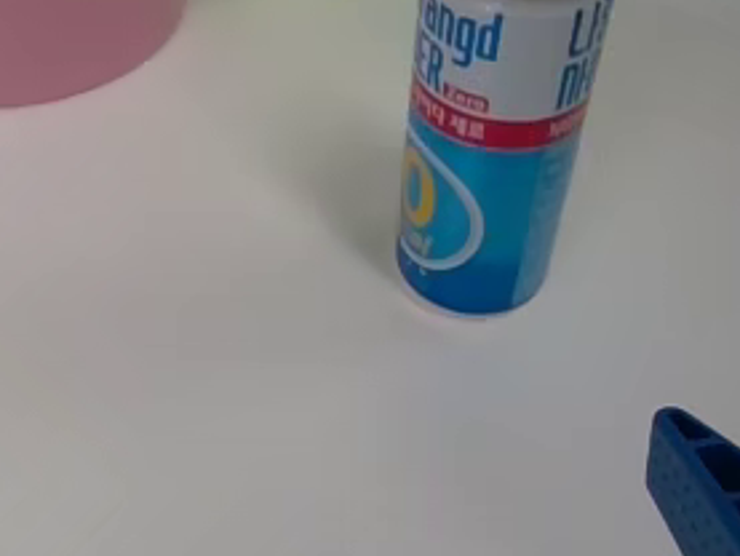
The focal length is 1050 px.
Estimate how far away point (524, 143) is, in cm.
29.5
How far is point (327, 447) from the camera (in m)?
0.309
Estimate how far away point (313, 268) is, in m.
0.364
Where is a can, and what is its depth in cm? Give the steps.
Location: (503, 102)
Edges: (410, 85), (582, 120)
Size in the image = √((582 - 410)² + (120 - 85)²) = 176 px
Real size ≈ 5.0 cm
Depth = focal length · real size / size in the image = 1050 · 5.0 / 176 = 29.8 cm
